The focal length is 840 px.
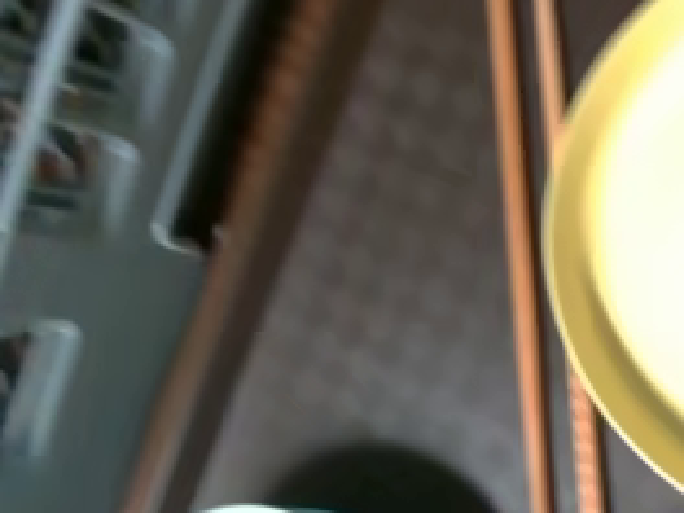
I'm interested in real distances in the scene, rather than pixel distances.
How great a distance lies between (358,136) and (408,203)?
3.4 centimetres

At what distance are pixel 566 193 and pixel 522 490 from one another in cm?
10.3

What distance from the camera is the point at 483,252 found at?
0.296m

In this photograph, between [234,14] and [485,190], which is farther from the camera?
[234,14]

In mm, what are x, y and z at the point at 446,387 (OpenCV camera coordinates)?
(38, 47, 300)

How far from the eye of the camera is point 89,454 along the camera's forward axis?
0.343 metres

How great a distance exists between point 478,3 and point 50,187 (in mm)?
161

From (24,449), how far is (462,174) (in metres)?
0.193

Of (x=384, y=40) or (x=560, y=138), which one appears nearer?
(x=560, y=138)

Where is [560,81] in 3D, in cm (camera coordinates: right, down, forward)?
(7.5, -5.9, 28.5)

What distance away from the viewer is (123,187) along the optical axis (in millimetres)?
308

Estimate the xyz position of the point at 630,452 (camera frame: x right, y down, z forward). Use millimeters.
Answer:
(94, 64, 266)

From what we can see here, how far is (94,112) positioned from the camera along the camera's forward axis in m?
0.287

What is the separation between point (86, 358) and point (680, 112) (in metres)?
0.229

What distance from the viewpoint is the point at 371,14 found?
325mm

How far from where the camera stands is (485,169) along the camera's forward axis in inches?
11.72

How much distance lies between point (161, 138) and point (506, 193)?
12.6 cm

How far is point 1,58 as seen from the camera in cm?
40.5

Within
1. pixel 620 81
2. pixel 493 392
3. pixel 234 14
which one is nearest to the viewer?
pixel 620 81

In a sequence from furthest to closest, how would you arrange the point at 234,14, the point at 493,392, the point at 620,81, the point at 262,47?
1. the point at 262,47
2. the point at 234,14
3. the point at 493,392
4. the point at 620,81

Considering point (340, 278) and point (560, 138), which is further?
point (340, 278)

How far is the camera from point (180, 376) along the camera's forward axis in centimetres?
36.0

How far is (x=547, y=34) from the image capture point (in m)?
0.288
